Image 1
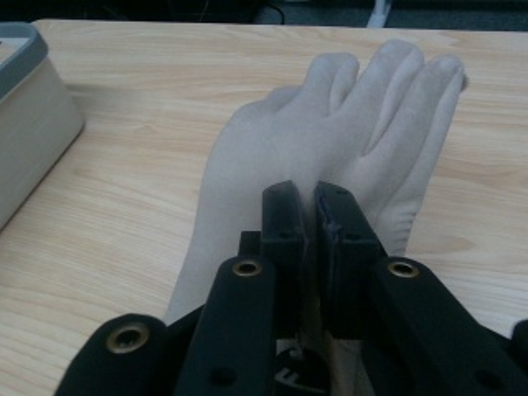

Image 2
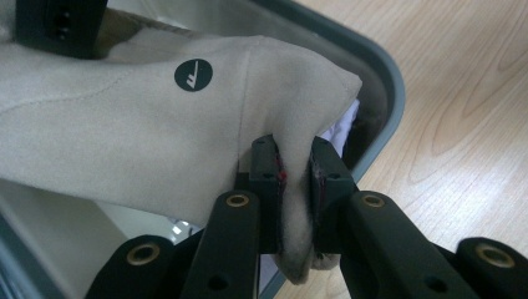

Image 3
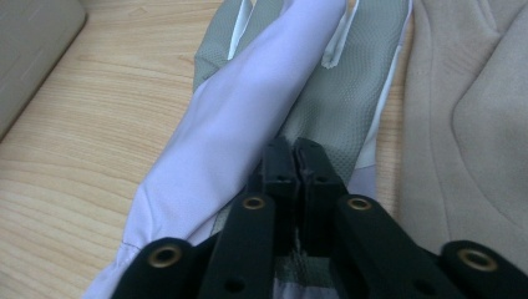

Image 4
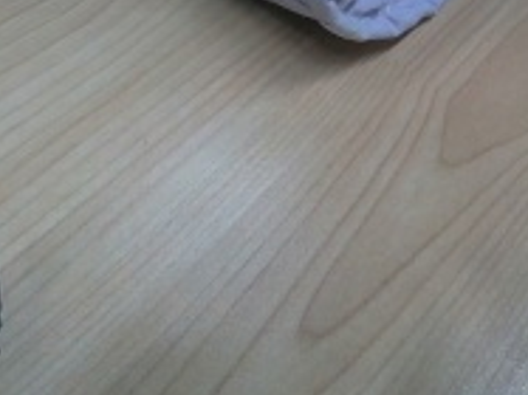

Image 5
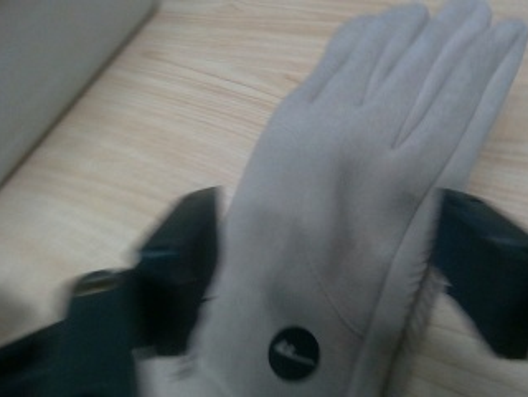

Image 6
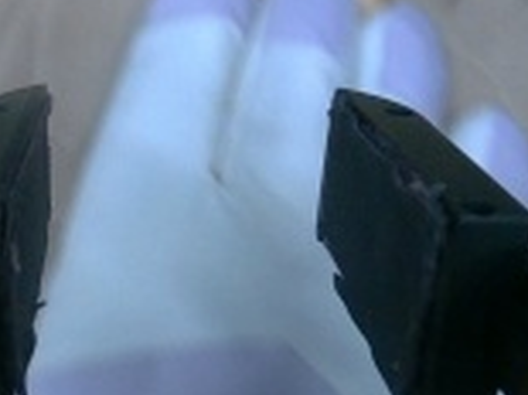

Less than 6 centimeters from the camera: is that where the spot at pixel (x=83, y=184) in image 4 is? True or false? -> false
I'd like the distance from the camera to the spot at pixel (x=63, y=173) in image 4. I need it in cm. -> 14.5 centimeters, roughly.
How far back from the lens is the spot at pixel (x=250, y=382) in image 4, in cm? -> I'd say 11.8 centimeters.
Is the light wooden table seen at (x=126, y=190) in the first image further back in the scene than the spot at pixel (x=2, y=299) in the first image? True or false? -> true
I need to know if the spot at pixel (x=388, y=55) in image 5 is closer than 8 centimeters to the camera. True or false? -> false
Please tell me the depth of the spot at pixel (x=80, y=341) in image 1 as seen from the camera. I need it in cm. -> 21.2 centimeters, roughly.
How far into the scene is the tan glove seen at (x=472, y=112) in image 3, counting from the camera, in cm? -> Somewhere near 11.6 centimeters.
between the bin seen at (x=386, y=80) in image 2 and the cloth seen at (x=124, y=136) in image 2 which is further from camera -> The bin is the farther one.
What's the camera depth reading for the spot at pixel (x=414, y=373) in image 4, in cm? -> It's 12.1 centimeters away.
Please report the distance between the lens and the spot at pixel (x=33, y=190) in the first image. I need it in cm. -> 29.5 centimeters, roughly.
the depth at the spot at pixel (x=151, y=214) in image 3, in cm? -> Roughly 10.0 centimeters from the viewpoint.
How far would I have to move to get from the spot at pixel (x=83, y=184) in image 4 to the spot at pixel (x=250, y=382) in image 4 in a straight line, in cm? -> It comes to 6.1 centimeters.
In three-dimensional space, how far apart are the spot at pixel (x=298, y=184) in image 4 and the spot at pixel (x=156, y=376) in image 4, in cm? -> Roughly 5.6 centimeters in a straight line.
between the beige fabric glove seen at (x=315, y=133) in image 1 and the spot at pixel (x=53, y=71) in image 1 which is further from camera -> The spot at pixel (x=53, y=71) in image 1 is more distant.
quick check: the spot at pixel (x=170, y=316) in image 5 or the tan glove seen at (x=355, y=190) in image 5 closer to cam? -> Closer: the spot at pixel (x=170, y=316) in image 5
